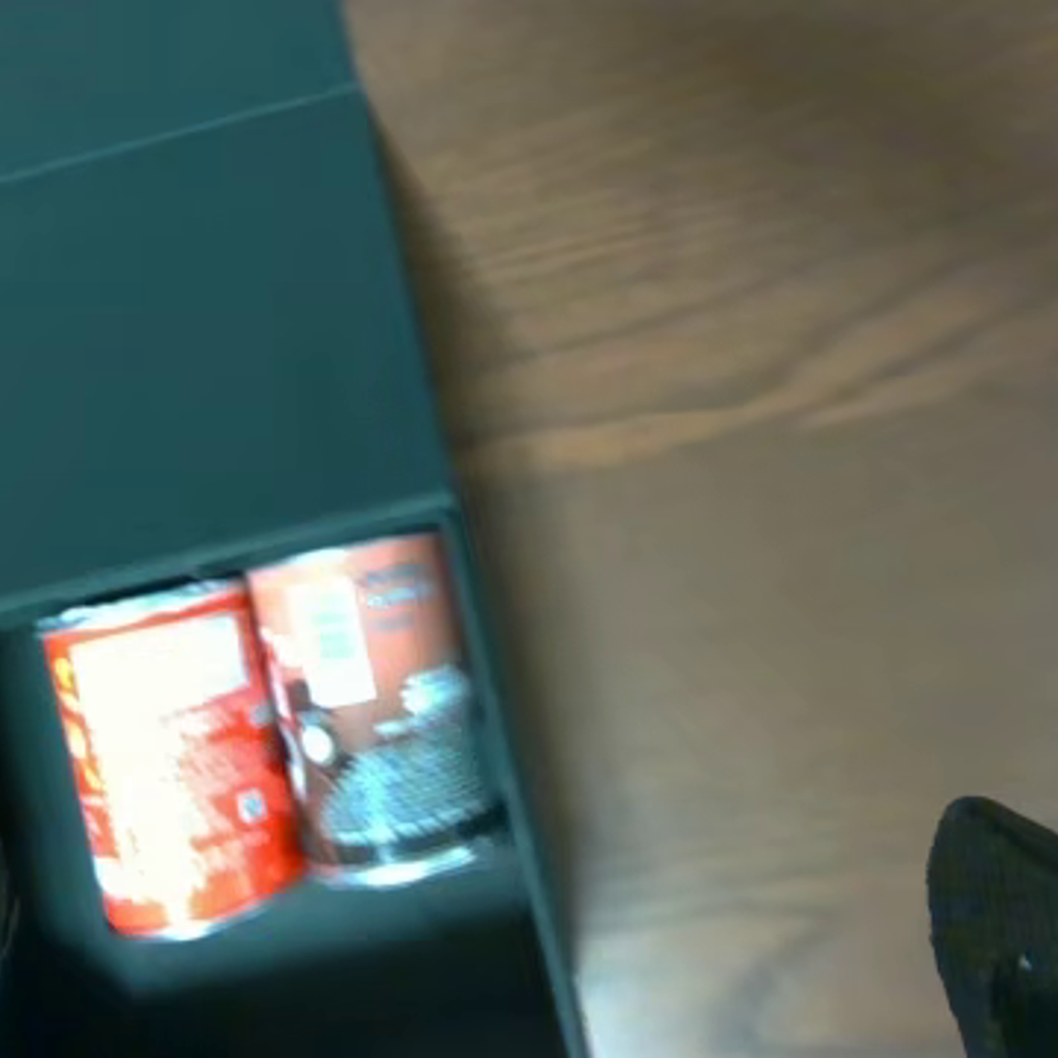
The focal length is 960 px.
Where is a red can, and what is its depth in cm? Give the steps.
Position in the image: (163, 700)
Edge pixels: (141, 601), (215, 928)
Span in the image = sqrt((215 - 141)^2 + (928 - 601)^2) = 335 px
Physical span: about 10.1 cm
Depth = focal length * physical span / span in the image = 960 * 10.1 / 335 = 28.9 cm
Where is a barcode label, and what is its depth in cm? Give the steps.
Position in the image: (327, 621)
Edge pixels: (318, 580), (343, 704)
Span in the image = sqrt((343 - 318)^2 + (704 - 580)^2) = 126 px
Physical span: about 3.8 cm
Depth = focal length * physical span / span in the image = 960 * 3.8 / 126 = 29.0 cm
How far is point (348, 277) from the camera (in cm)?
31.1
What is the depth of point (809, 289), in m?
0.352
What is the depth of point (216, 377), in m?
0.301
